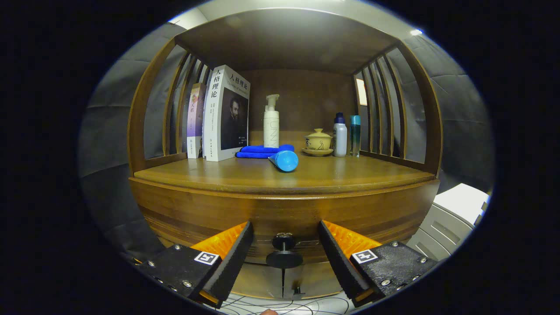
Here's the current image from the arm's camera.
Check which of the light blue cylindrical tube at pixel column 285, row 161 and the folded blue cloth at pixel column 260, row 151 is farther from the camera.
the folded blue cloth
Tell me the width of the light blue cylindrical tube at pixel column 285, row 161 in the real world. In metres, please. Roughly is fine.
approximately 0.03 metres
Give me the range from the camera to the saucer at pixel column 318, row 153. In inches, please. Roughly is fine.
approximately 14 inches
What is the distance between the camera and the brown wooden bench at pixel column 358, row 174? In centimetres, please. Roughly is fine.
approximately 18 centimetres
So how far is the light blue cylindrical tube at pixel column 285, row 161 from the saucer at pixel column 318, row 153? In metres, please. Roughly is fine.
approximately 0.19 metres
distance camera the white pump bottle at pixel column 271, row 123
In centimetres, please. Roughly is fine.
approximately 37 centimetres
